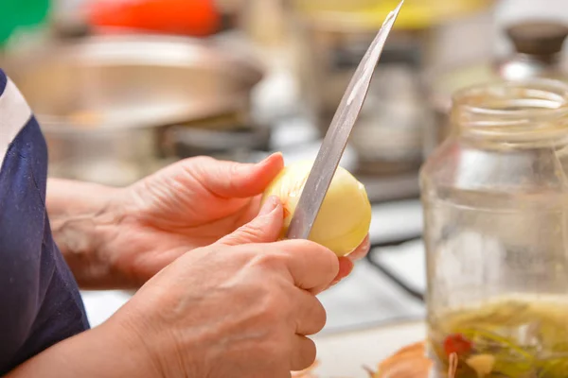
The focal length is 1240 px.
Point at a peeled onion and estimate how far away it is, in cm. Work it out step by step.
Position in the image: (333, 211)
Edge pixels: (277, 176), (367, 232)
Size in the image = √((367 - 277)² + (232 - 176)²) = 106 px
Physical size ≈ 7.0 cm
Distance from the camera = focal length · physical size / size in the image = 1240 · 7.0 / 106 = 81.9 cm
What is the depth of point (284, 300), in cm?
75.2
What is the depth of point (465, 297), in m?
0.922
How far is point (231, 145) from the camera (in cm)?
120.1
